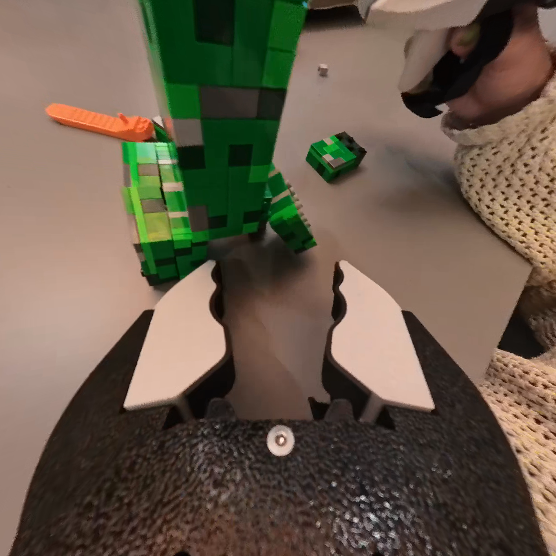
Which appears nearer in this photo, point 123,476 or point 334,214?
point 123,476

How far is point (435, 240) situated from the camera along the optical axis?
21.9cm

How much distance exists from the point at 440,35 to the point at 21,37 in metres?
0.34

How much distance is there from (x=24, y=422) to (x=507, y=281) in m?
0.35

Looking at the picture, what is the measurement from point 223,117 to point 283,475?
8.9cm

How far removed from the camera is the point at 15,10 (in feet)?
0.71

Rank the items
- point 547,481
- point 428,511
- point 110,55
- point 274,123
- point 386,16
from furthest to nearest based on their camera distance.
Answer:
1. point 110,55
2. point 547,481
3. point 386,16
4. point 274,123
5. point 428,511

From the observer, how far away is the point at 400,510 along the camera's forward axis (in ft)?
0.13

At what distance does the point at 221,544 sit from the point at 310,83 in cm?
37.2

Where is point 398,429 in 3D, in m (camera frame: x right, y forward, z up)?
(0.028, 0.055, -0.036)

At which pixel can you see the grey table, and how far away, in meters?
[60,240], 0.144 meters

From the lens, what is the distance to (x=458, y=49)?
0.451ft

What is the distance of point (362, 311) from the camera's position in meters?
0.09

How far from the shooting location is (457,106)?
0.658 feet

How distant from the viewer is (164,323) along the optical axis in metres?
0.08

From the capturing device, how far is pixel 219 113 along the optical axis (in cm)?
6.7

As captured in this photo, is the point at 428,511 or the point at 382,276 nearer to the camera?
the point at 428,511

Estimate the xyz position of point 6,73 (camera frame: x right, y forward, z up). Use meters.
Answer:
(-0.216, 0.186, 0.163)
